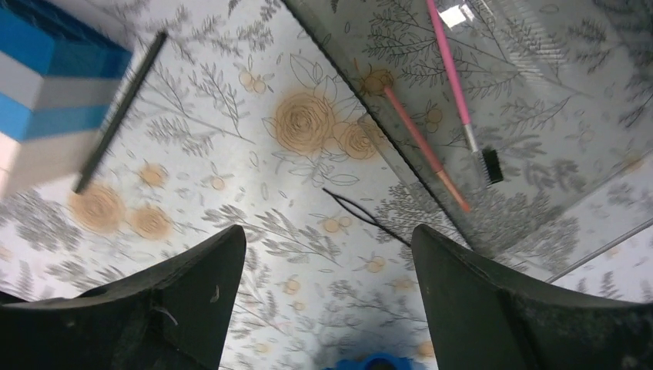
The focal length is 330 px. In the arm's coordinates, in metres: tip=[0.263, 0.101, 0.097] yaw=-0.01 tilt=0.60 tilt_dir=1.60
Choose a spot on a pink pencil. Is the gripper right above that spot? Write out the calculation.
Pink pencil: pixel (431, 158)
Going straight down, the gripper lands at: (332, 178)
Error right in the picture ~ 0.068 m
Error up in the picture ~ 0.016 m
Picture right, in the arm's axes = (cos(yaw), sin(yaw)) = (cos(-0.01), sin(-0.01)) = (1.000, -0.010)
Picture up, in the arm's axes = (-sin(yaw), cos(yaw)) = (0.010, 1.000)
Move = error right * picture right + error up * picture up = 0.068 * (1.000, -0.010) + 0.016 * (0.010, 1.000) = (0.068, 0.015) m
Goal = tip + move = (0.263, 0.101) + (0.068, 0.015) = (0.331, 0.116) m
Distance to move = sqrt(0.068**2 + 0.015**2) = 0.070 m
Lined up (within 0.02 m)? 0.070 >= 0.02, so no
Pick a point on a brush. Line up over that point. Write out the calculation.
Brush: pixel (483, 157)
Going straight down, the gripper lands at: (332, 178)
Error right in the picture ~ 0.102 m
Error up in the picture ~ 0.017 m
Picture right, in the arm's axes = (cos(yaw), sin(yaw)) = (cos(-0.01), sin(-0.01)) = (1.000, -0.010)
Picture up, in the arm's axes = (-sin(yaw), cos(yaw)) = (0.010, 1.000)
Move = error right * picture right + error up * picture up = 0.102 * (1.000, -0.010) + 0.017 * (0.010, 1.000) = (0.102, 0.016) m
Goal = tip + move = (0.263, 0.101) + (0.102, 0.016) = (0.365, 0.117) m
Distance to move = sqrt(0.102**2 + 0.016**2) = 0.103 m
Already lined up (within 0.02 m)? 0.103 >= 0.02, so no
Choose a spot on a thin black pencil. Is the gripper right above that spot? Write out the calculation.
Thin black pencil: pixel (94, 161)
Going straight down, the gripper lands at: (332, 178)
Error right in the picture ~ -0.172 m
Error up in the picture ~ 0.012 m
Picture right, in the arm's axes = (cos(yaw), sin(yaw)) = (cos(-0.01), sin(-0.01)) = (1.000, -0.010)
Picture up, in the arm's axes = (-sin(yaw), cos(yaw)) = (0.010, 1.000)
Move = error right * picture right + error up * picture up = -0.172 * (1.000, -0.010) + 0.012 * (0.010, 1.000) = (-0.172, 0.014) m
Goal = tip + move = (0.263, 0.101) + (-0.172, 0.014) = (0.091, 0.115) m
Distance to move = sqrt((-0.172)**2 + 0.014**2) = 0.173 m
Lined up (within 0.02 m)? 0.173 >= 0.02, so no
